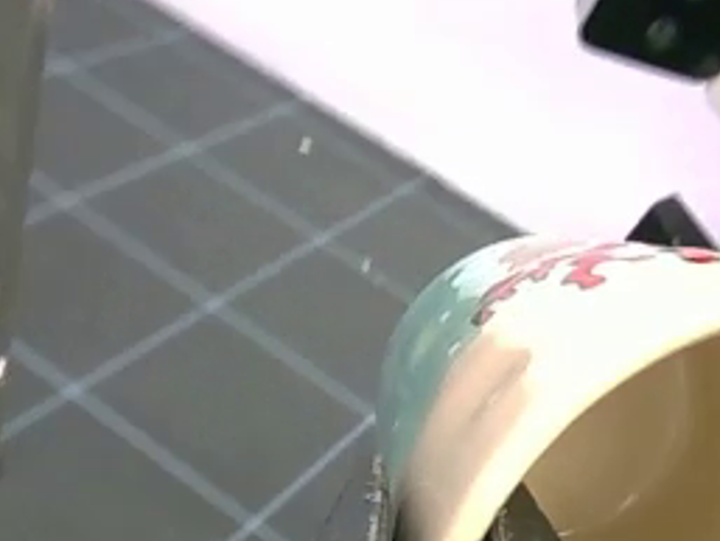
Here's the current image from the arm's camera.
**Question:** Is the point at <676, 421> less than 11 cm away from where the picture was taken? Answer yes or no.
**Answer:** No

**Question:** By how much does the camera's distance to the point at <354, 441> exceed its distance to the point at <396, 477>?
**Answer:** 40.7 cm

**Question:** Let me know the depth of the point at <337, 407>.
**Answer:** 56.7 cm

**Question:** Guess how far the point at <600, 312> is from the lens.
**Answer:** 12.3 cm

